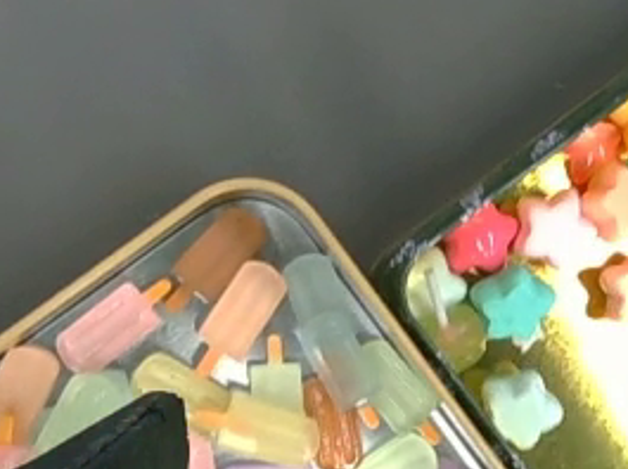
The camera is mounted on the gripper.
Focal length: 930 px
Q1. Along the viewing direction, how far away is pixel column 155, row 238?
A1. Pixel column 155, row 238 sits about 23.5 cm away.

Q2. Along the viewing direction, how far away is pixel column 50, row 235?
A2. Pixel column 50, row 235 sits about 26.4 cm away.

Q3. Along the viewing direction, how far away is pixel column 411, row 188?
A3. Pixel column 411, row 188 sits about 27.2 cm away.

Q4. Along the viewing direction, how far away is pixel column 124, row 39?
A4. Pixel column 124, row 39 sits about 26.8 cm away.

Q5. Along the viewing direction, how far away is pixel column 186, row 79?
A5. Pixel column 186, row 79 sits about 26.9 cm away.

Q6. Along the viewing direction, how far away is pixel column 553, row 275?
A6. Pixel column 553, row 275 sits about 26.6 cm away.

